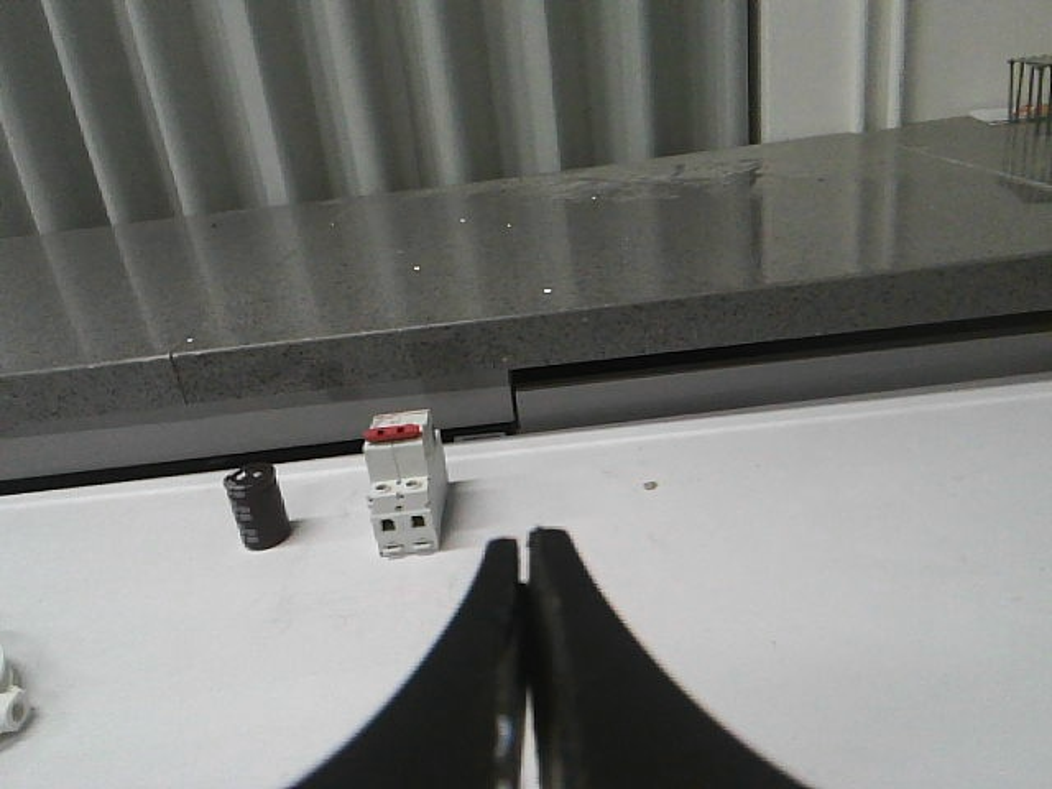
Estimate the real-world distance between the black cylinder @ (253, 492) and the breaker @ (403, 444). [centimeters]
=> ~10.0cm
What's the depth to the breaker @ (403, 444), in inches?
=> That's 18.3in.
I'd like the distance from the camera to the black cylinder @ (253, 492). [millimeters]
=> Approximately 488mm.
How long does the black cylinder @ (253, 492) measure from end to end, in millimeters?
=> Around 53mm long.
